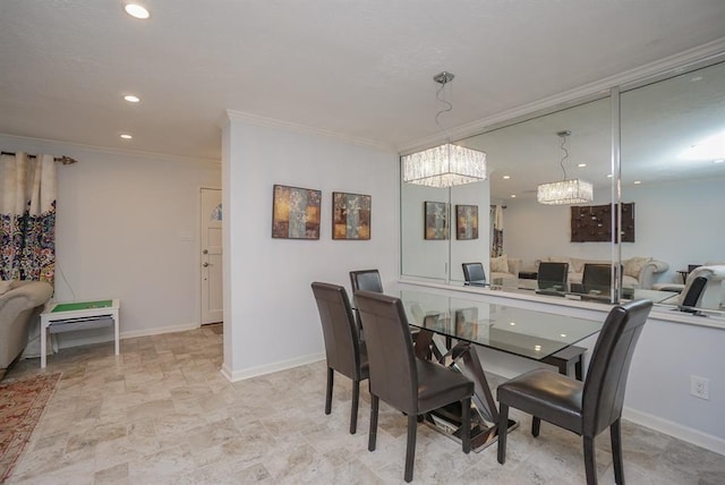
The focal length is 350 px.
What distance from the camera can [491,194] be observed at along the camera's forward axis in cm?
356

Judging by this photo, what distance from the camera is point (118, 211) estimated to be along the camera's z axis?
439 cm

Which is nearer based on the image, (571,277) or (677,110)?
(677,110)

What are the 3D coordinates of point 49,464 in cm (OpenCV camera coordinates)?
(-177, 125, 197)

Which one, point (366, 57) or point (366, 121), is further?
point (366, 121)

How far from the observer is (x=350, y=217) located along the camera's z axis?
3.95 metres

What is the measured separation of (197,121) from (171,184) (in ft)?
5.76

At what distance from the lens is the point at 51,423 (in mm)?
2396

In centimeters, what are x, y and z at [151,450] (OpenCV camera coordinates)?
(-127, 125, 210)

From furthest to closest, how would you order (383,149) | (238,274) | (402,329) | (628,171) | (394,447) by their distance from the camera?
(383,149)
(238,274)
(628,171)
(394,447)
(402,329)

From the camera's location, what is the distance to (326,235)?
12.4ft

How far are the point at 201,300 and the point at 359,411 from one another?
11.0 ft

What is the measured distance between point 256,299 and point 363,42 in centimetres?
235

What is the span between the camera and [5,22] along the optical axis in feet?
5.97

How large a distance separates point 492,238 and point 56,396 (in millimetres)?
4066

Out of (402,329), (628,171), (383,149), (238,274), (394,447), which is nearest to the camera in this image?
(402,329)

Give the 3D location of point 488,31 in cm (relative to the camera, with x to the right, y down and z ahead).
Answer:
(70, -117, 193)

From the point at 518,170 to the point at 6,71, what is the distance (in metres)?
4.07

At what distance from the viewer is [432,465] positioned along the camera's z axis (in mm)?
1955

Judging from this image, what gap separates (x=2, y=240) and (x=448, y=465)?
188 inches

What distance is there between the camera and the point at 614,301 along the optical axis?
2531mm

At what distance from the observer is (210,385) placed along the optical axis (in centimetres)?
303

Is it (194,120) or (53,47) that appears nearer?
(53,47)
